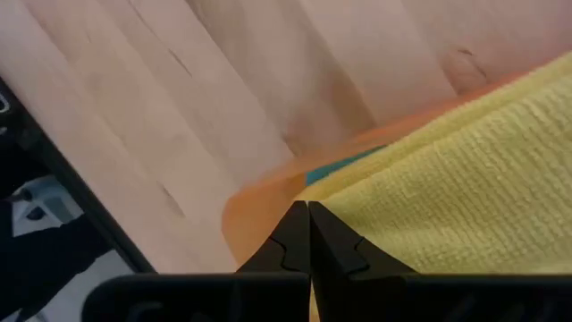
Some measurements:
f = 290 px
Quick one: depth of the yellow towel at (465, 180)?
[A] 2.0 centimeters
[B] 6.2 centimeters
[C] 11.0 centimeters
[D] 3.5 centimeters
[C] 11.0 centimeters
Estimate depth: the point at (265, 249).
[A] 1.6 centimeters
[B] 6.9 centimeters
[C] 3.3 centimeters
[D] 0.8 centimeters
[B] 6.9 centimeters
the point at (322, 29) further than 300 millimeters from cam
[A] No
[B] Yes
[A] No
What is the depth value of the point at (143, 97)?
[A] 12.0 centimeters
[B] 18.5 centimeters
[B] 18.5 centimeters
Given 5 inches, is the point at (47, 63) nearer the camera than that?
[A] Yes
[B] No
[B] No
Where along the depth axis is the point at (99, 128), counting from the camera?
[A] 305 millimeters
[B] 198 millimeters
[B] 198 millimeters
